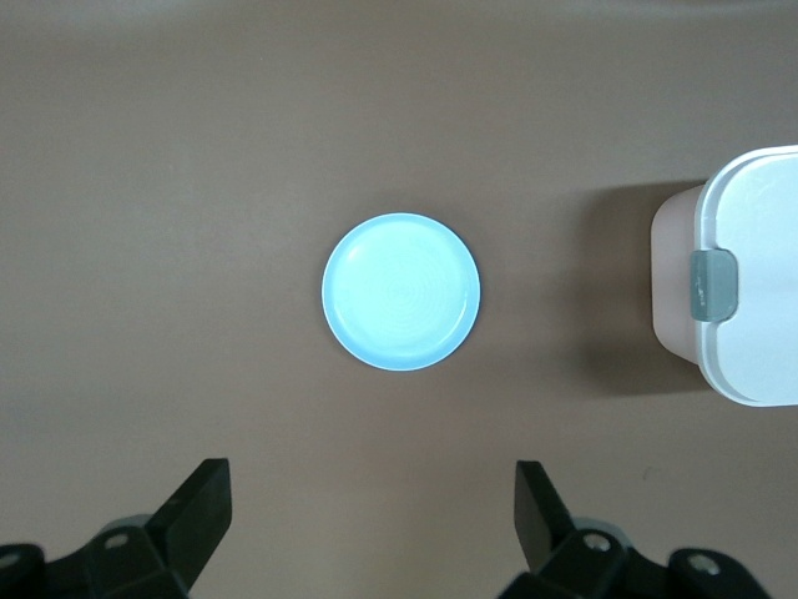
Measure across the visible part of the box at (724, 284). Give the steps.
Real size ≈ 21.3 cm
Edge pixels: (724, 166), (724, 396)
Size in pixels = 396 - 166 = 230 px
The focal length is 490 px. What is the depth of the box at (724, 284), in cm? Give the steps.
Depth = focal length × real size / size in pixels = 490 × 21.3 / 230 = 45.4 cm
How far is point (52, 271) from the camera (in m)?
0.583
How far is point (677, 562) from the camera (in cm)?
9.7
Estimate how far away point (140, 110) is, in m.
0.565
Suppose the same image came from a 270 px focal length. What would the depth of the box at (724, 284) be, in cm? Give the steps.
Depth = focal length × real size / size in pixels = 270 × 21.3 / 230 = 25.0 cm
